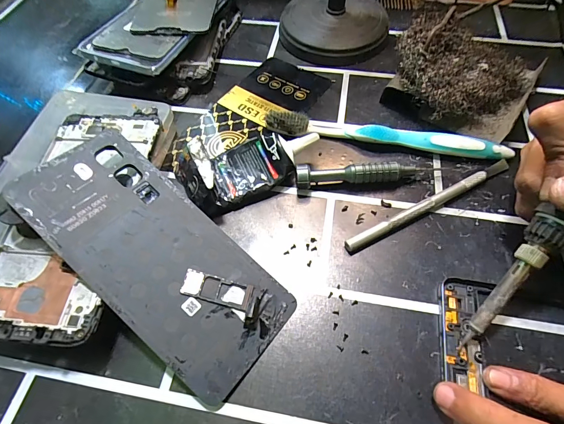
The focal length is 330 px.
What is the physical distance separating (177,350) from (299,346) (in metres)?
0.066

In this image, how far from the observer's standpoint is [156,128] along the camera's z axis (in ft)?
0.780

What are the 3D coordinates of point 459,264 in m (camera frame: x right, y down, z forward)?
(0.112, 0.033, 0.212)

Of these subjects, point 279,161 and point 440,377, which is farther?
point 279,161

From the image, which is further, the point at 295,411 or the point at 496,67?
the point at 496,67

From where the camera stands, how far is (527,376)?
16.9cm

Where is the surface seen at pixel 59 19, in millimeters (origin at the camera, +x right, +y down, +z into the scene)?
(-296, -255, 445)

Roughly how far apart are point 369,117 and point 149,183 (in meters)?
0.184

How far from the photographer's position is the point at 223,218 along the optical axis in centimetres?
23.5

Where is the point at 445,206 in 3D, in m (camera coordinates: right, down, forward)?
(0.114, -0.004, 0.234)

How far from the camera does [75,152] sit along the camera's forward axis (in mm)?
205

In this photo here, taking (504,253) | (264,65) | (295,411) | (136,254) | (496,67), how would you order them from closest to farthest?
(295,411) < (136,254) < (504,253) < (496,67) < (264,65)

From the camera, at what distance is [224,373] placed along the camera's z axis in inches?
6.97

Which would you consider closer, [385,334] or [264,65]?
[385,334]

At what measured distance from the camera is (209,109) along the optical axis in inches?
11.46

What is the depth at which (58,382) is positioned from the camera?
18.2cm

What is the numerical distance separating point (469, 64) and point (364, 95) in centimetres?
8.5

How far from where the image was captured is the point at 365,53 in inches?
12.37

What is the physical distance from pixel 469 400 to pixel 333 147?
0.608 ft

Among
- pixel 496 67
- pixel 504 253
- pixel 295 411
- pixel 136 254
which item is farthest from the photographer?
pixel 496 67

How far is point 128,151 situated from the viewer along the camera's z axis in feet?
0.705

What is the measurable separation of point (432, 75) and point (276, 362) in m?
0.231

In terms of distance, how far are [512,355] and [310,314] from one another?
112 mm
